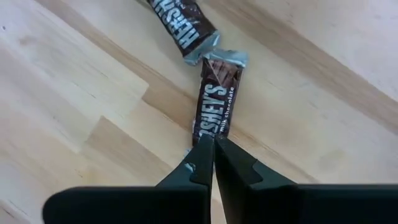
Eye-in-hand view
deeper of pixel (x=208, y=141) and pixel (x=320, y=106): pixel (x=320, y=106)
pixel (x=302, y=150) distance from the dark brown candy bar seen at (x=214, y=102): 70 mm
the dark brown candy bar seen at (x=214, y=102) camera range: 135 mm
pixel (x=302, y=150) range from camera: 142 mm
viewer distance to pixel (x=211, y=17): 138 mm
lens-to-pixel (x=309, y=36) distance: 130 mm
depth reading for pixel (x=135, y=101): 156 mm
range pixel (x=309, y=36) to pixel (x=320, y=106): 46 mm
